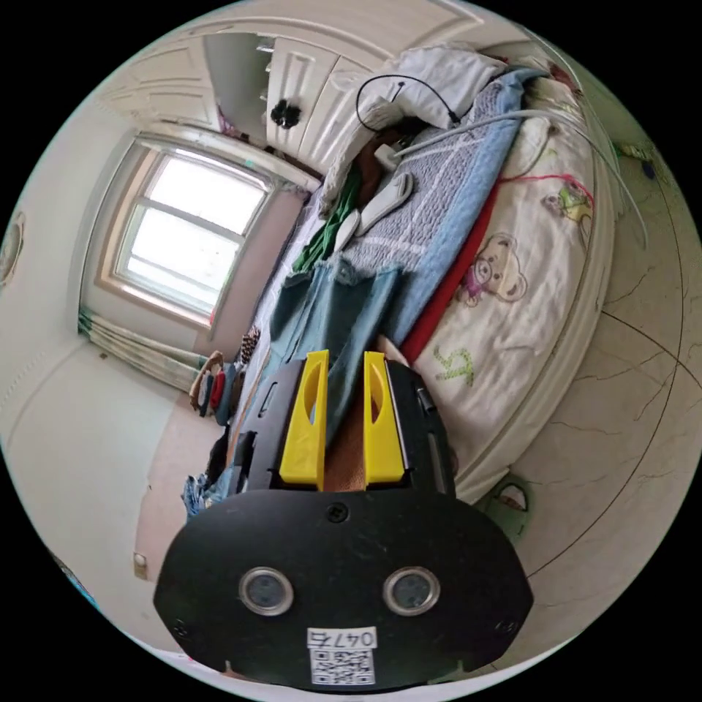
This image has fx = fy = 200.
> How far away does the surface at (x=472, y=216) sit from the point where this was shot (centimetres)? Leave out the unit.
23.4
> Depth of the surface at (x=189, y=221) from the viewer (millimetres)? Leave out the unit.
2391
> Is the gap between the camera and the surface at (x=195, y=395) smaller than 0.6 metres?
No.
